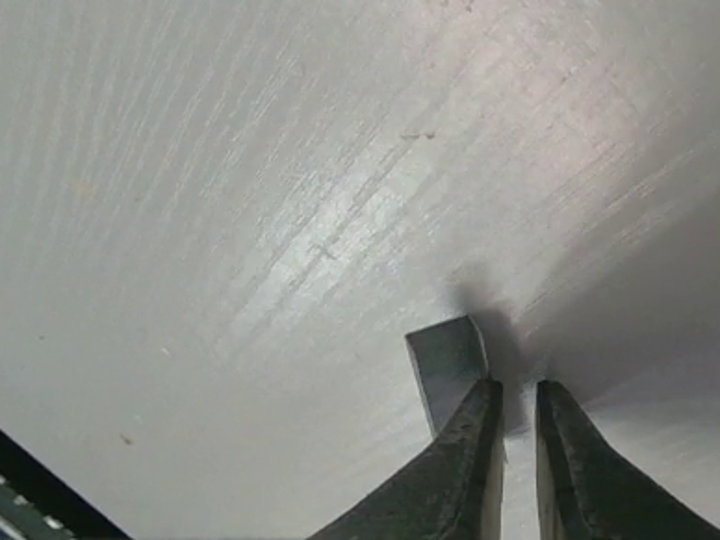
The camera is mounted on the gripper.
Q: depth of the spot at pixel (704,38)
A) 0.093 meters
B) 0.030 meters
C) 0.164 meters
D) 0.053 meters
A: A)
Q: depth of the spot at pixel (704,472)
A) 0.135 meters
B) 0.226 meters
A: A)
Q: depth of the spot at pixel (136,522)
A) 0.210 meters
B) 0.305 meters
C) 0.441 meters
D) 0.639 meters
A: B)
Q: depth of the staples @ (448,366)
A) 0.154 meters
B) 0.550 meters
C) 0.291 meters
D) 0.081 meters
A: A)
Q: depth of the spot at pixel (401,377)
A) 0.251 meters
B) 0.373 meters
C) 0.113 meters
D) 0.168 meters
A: D)
